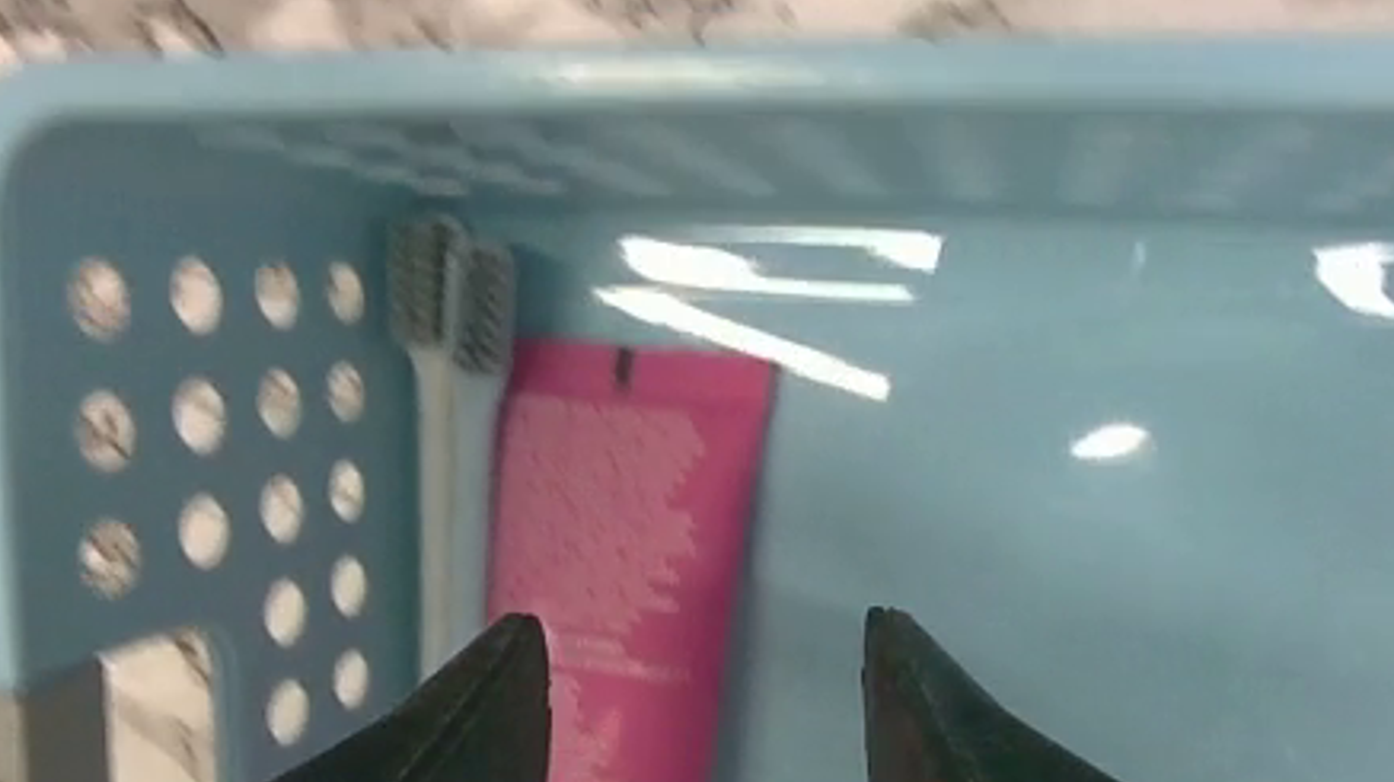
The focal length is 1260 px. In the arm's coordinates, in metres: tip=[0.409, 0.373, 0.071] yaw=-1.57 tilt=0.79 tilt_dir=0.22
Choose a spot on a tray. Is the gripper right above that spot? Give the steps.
Tray: pixel (1287, 400)
Spot straight below the gripper: (783, 573)
Gap right in the image ≈ 0.073 m
Gap up in the image ≈ 0.027 m
Image right, in the arm's axes = (cos(yaw), sin(yaw)) = (cos(-1.57), sin(-1.57)) = (0.001, -1.000)
Image up, in the arm's axes = (-sin(yaw), cos(yaw)) = (1.000, 0.001)
Move = gap right × image right + gap up × image up = 0.073 × (0.001, -1.000) + 0.027 × (1.000, 0.001) = (0.027, -0.073) m
Goal = tip + move = (0.409, 0.373) + (0.027, -0.073) = (0.436, 0.300) m
Length of the move = √(0.027² + (-0.073)²) = 0.078 m
Lined up (within 0.02 m)? 0.078 ≥ 0.02, so no
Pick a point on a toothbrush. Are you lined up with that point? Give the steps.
Toothbrush: pixel (483, 288)
Spot straight below the gripper: (783, 573)
Gap right in the image ≈ -0.042 m
Gap up in the image ≈ 0.045 m
Image right, in the arm's axes = (cos(yaw), sin(yaw)) = (cos(-1.57), sin(-1.57)) = (0.001, -1.000)
Image up, in the arm's axes = (-sin(yaw), cos(yaw)) = (1.000, 0.001)
Move = gap right × image right + gap up × image up = -0.042 × (0.001, -1.000) + 0.045 × (1.000, 0.001) = (0.045, 0.042) m
Goal = tip + move = (0.409, 0.373) + (0.045, 0.042) = (0.454, 0.415) m
Length of the move = √(0.045² + 0.042²) = 0.062 m
Lined up (within 0.02 m)? 0.062 ≥ 0.02, so no
